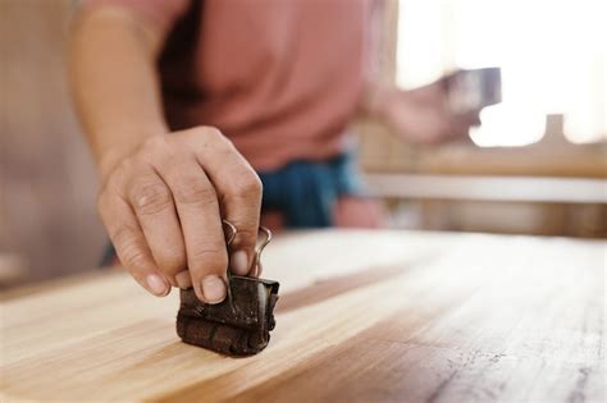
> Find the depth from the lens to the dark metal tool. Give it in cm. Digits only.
47.0
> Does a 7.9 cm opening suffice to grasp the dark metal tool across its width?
yes
